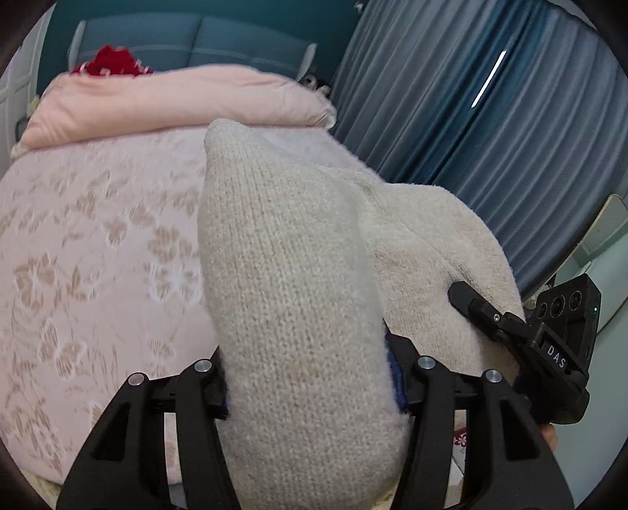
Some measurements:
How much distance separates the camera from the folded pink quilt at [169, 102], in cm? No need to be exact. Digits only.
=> 71
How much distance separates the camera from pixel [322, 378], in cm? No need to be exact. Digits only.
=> 7
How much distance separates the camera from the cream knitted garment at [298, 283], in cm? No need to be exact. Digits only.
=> 8
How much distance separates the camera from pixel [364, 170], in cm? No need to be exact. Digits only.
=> 116
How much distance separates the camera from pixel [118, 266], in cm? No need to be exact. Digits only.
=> 34
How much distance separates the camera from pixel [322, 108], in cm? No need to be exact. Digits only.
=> 139
